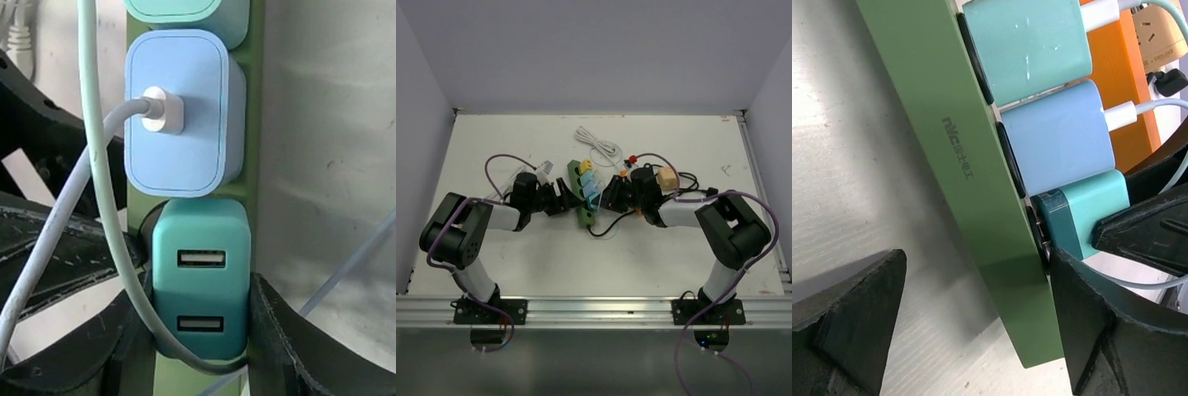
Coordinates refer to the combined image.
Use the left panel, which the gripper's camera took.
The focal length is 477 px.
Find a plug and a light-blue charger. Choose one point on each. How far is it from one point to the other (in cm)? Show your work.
Plug: at (197, 280), depth ~ 12.9 cm
Light-blue charger: at (203, 160), depth ~ 12.8 cm
Gap across the image ~ 3.3 cm
Depth gap = 12.9 - 12.8 = 0.1 cm
Distance = sqrt(gap across the image**2 + depth gap**2) = sqrt(3.3**2 + 0.1**2) = 3.3 cm
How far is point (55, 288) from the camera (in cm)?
17.7
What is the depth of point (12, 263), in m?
0.172
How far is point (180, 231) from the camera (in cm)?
12.7
